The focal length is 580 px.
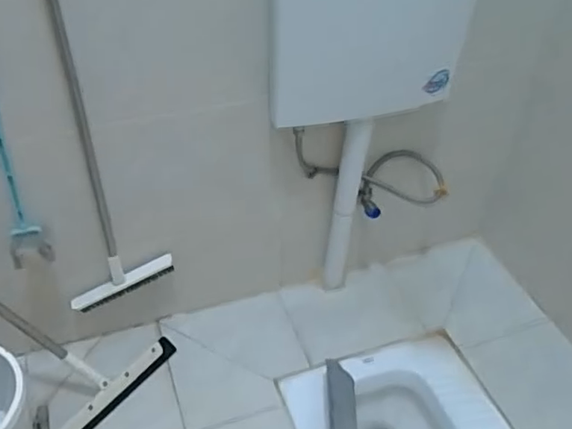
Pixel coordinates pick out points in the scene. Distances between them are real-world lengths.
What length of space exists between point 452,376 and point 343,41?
0.75m

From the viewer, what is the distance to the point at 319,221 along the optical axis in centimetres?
128.3

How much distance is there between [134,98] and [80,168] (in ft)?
0.54

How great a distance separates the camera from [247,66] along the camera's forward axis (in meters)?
0.95

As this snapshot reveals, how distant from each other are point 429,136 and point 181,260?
0.60 m

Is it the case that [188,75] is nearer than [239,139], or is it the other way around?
[188,75]

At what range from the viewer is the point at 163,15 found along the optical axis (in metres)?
0.86

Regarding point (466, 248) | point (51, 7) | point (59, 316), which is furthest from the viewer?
point (466, 248)

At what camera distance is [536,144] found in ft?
3.85

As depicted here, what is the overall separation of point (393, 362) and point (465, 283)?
25.5cm

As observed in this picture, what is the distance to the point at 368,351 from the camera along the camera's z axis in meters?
1.31

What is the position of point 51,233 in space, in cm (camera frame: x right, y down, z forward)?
(-44.3, 3.5, 108.2)

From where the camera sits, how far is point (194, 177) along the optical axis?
110.3 cm

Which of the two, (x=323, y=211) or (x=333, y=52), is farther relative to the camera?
(x=323, y=211)

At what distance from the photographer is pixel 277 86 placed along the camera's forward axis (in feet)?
3.23

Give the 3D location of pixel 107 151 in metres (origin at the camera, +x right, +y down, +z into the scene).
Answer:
(-0.315, -0.111, 1.015)

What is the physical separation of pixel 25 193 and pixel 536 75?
3.114 feet

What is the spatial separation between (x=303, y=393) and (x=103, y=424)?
16.28 inches

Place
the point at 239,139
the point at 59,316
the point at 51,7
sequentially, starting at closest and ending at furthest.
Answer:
the point at 51,7
the point at 239,139
the point at 59,316

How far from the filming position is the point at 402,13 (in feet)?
2.98

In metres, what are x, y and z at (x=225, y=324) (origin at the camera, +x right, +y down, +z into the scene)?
(-0.138, 0.252, 1.323)

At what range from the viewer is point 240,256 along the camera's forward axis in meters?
1.29

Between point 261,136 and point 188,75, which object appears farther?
point 261,136
